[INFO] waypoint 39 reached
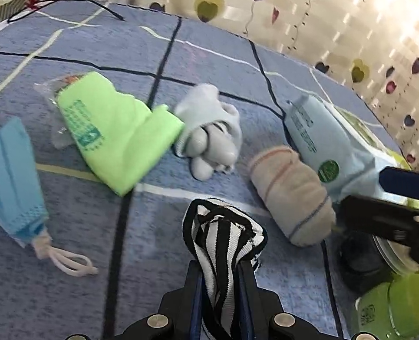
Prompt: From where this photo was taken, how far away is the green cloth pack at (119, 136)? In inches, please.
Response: 7.7

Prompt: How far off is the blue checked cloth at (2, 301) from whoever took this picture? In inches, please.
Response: 3.9

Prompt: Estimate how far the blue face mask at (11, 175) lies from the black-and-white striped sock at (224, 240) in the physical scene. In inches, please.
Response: 4.8

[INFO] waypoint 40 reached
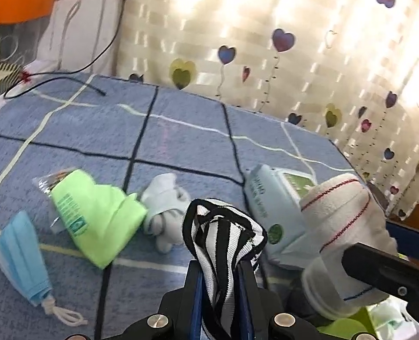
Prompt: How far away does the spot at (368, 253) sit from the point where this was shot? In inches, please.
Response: 4.4

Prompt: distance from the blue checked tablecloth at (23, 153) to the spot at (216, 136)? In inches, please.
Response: 13.0

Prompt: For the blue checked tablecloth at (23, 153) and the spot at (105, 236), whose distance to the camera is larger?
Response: blue checked tablecloth at (23, 153)

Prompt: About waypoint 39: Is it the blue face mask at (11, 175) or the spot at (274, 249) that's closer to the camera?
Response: blue face mask at (11, 175)

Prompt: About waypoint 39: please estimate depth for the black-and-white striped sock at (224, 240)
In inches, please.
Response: 4.4

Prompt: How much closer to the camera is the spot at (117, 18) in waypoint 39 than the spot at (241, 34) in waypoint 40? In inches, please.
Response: 7.4

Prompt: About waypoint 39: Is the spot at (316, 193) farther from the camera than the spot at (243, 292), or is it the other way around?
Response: spot at (316, 193)

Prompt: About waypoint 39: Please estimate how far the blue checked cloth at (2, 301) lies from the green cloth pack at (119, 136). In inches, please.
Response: 5.6

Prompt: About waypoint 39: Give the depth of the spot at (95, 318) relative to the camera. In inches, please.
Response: 4.6

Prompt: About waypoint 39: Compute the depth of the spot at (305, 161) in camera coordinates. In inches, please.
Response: 10.8

